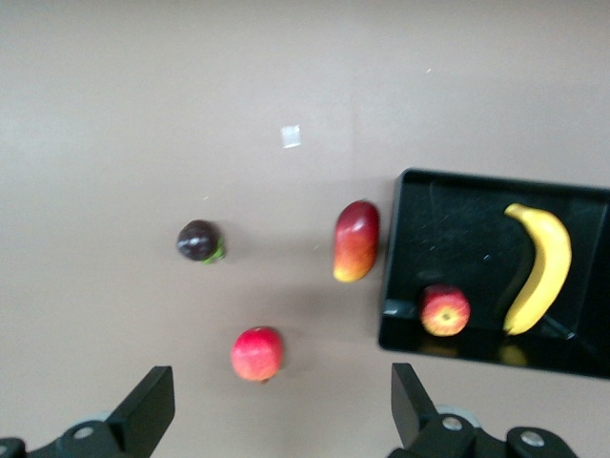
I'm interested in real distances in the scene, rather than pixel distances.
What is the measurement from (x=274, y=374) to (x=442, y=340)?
27.7 cm

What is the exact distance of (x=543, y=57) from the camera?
1.629 ft

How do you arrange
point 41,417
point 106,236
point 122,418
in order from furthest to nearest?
point 41,417 > point 106,236 > point 122,418

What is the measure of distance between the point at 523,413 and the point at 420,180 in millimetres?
415

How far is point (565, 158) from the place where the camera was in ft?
1.699

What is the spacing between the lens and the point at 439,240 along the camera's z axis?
55.3 cm

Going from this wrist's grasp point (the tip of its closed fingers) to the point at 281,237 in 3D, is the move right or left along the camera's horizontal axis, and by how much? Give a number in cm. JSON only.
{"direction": "left", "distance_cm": 3.0}

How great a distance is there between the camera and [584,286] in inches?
21.62

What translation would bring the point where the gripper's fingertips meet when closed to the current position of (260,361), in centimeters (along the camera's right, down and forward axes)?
(-6.0, 12.8, 38.5)

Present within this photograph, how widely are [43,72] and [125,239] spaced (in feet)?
0.928

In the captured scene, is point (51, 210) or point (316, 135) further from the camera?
point (51, 210)

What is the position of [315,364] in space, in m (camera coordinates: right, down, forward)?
(0.012, 0.215, 0.607)

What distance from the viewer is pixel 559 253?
49.8 cm

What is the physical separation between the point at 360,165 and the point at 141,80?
0.354 metres

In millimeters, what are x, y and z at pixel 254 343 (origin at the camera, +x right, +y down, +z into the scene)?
(-79, 166, 552)

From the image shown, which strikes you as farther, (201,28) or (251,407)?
(251,407)

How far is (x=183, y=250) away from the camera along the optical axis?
542 millimetres

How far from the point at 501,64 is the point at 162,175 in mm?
518

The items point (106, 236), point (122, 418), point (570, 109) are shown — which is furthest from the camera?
point (106, 236)

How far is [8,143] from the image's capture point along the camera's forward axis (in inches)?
23.29

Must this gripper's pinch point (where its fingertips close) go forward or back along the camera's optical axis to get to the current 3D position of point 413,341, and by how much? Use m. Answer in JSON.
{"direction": "forward", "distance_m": 0.360}

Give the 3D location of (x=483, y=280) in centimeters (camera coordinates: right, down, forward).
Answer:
(26.7, 7.1, 55.9)

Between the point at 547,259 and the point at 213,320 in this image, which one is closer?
the point at 547,259

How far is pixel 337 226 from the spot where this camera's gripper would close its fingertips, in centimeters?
37.1

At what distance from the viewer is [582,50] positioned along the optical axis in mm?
491

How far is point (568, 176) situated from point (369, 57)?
33.0 cm

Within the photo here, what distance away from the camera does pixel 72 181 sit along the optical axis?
0.593m
